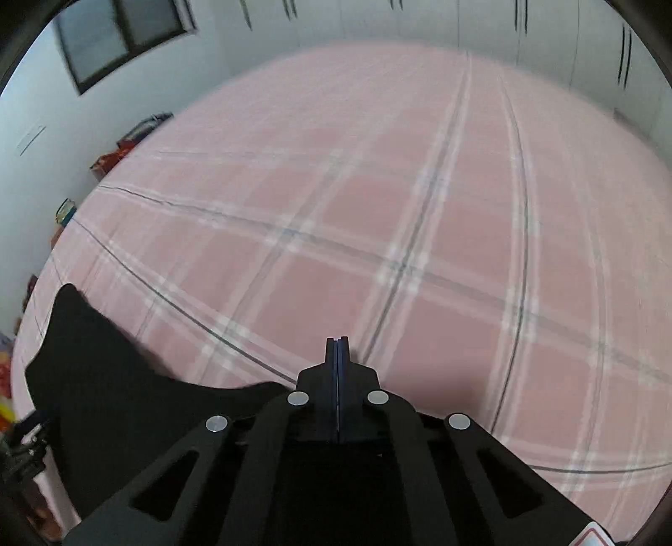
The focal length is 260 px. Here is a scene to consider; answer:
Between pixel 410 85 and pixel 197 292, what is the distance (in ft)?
1.267

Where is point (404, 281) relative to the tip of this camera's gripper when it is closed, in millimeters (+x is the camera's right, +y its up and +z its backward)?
(35, 38, -10)

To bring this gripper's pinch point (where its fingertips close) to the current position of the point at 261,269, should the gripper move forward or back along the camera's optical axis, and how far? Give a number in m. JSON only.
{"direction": "forward", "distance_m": 0.028}

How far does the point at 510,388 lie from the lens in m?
0.102

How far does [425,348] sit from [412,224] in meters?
0.079

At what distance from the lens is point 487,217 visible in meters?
0.154

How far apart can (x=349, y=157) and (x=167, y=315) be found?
0.189m

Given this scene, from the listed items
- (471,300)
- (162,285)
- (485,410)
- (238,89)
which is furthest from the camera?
(238,89)

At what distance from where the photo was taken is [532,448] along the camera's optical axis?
83 mm

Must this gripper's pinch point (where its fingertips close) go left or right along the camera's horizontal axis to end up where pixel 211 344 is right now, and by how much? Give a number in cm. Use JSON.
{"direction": "left", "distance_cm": 7.4}

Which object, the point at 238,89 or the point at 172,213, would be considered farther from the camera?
the point at 238,89

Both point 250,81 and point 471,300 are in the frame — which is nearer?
point 471,300

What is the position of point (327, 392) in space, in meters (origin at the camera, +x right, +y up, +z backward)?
(-0.004, -0.038, -0.086)

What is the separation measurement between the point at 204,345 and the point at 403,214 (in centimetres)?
14.8

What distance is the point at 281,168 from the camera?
0.211 m

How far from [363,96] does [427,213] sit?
0.768 ft

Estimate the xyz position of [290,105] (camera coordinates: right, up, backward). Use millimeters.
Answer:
(-66, 246, -296)

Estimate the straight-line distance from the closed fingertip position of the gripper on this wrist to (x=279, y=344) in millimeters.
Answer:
32

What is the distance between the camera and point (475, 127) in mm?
216

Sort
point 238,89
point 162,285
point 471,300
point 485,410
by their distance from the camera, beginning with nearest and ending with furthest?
point 485,410 < point 471,300 < point 162,285 < point 238,89

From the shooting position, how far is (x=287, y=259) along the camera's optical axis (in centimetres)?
15.8

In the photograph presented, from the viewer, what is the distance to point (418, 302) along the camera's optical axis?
0.132 m

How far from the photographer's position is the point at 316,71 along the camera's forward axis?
39.0 cm

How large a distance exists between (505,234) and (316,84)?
1.241 ft

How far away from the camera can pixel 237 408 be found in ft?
0.358

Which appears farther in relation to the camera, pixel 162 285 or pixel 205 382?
pixel 162 285

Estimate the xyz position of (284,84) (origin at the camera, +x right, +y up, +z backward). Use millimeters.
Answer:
(-96, 361, -366)
